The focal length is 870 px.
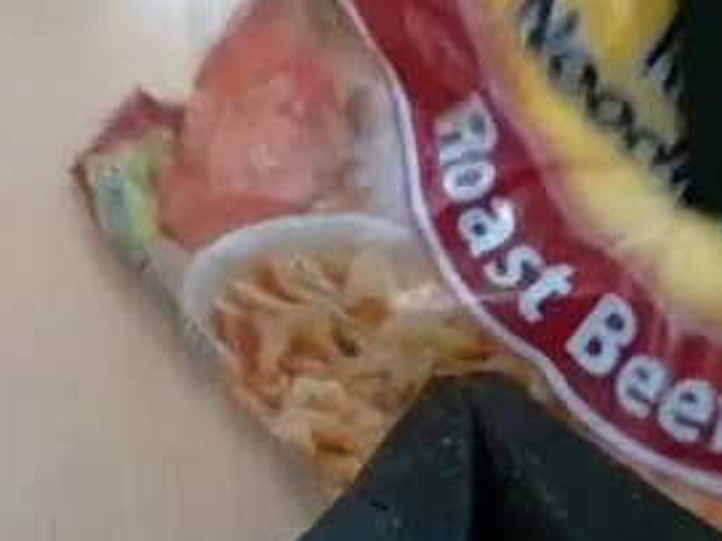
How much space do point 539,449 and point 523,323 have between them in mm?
31

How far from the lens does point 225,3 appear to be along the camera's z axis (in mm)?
176

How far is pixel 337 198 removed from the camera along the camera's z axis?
0.115 meters

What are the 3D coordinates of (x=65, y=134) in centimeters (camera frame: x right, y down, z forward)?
(-5.0, -2.3, 14.8)

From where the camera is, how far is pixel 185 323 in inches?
5.25

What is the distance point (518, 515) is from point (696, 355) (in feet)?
0.127

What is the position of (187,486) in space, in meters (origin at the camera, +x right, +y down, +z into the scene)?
(-0.024, 0.030, 0.122)

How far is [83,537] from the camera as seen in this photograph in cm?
11.5

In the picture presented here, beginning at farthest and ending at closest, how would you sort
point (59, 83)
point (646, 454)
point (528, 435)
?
1. point (59, 83)
2. point (646, 454)
3. point (528, 435)

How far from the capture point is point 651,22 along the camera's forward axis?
101mm

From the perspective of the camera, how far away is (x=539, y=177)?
4.21 inches

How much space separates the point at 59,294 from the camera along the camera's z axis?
0.133 m

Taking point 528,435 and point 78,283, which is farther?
point 78,283

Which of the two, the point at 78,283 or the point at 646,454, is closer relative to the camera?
the point at 646,454

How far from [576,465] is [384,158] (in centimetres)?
5.0

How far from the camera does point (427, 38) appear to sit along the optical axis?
0.357 ft

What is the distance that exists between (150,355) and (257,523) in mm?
30

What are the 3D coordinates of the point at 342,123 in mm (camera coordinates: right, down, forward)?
(-2, -19, 115)

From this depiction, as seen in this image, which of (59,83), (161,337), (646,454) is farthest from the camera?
(59,83)

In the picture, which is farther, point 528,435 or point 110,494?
point 110,494

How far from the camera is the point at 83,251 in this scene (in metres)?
0.138

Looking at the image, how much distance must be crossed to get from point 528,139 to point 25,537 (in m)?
0.082
